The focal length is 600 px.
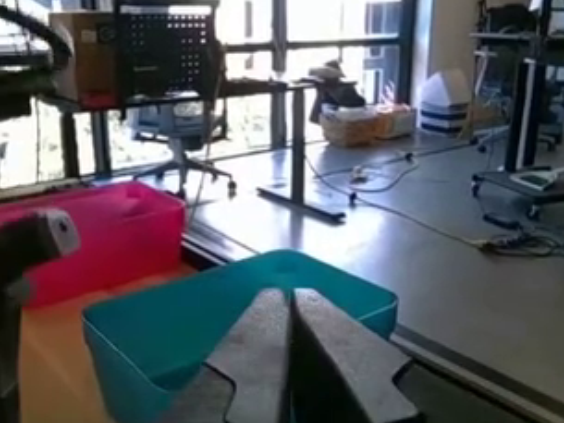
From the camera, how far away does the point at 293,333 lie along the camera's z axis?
0.280 feet

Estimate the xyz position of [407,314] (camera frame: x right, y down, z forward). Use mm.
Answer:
(502, 419, 2459)

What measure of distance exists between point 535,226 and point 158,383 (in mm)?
3331

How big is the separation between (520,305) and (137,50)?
192.4 cm

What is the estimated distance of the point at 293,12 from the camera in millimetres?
4746

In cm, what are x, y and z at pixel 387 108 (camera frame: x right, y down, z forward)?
(92.1, -91.5, 538.2)

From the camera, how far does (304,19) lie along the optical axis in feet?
15.762

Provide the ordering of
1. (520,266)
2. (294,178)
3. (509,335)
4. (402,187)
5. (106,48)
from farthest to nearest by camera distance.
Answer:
(402,187), (294,178), (520,266), (106,48), (509,335)

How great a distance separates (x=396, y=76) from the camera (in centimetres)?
537.6

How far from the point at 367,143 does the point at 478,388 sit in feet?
11.874

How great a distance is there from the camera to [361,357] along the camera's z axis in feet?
0.251

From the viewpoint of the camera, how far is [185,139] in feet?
12.958

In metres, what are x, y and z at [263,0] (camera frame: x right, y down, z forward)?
(-0.151, -1.631, 4.638)

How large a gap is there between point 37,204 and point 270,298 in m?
0.589

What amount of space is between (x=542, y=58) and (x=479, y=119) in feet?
5.841

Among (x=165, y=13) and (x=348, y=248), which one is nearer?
(x=165, y=13)

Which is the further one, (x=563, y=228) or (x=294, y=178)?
(x=294, y=178)

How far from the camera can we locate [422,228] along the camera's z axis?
11.292 feet

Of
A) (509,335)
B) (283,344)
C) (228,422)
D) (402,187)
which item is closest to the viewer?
(228,422)

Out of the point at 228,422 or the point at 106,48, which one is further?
the point at 106,48

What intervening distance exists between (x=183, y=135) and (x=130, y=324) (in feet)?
11.880

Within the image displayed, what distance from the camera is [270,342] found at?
0.080 meters

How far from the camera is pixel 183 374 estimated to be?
428 millimetres
